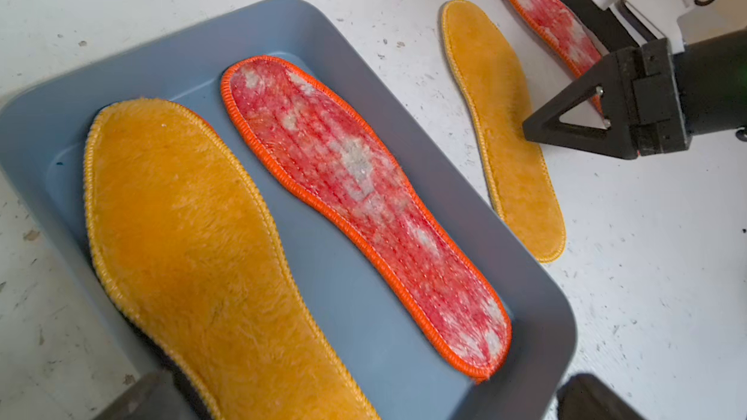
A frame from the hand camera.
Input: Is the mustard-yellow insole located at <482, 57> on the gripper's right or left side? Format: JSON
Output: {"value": "right"}
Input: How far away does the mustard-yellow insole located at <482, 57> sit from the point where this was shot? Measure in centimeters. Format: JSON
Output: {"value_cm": 36.1}
